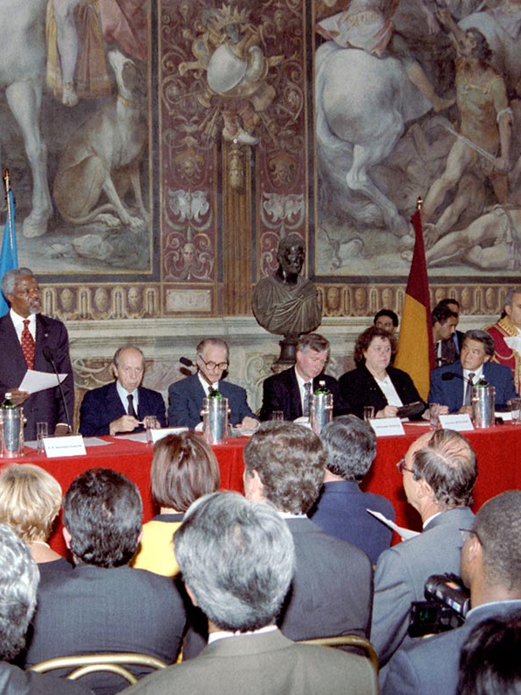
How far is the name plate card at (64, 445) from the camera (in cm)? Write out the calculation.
Edge pixels: (43, 448), (85, 445)
Real size ≈ 20.1 cm
Apparent size = √((85 − 43)² + (448 − 445)²) = 42 px
Focal length ≈ 940 px
Distance = focal length × real size / apparent size = 940 × 20.1 / 42 = 449.9 cm
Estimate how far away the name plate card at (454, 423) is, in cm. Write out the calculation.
Edge pixels: (439, 423), (472, 422)
Real size ≈ 19.1 cm
Apparent size = √((472 − 439)² + (423 − 422)²) = 33 px
Distance = focal length × real size / apparent size = 940 × 19.1 / 33 = 544.1 cm
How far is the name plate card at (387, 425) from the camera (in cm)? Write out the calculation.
Edge pixels: (371, 427), (403, 425)
Real size ≈ 17.4 cm
Apparent size = √((403 − 371)² + (427 − 425)²) = 32 px
Distance = focal length × real size / apparent size = 940 × 17.4 / 32 = 511.1 cm
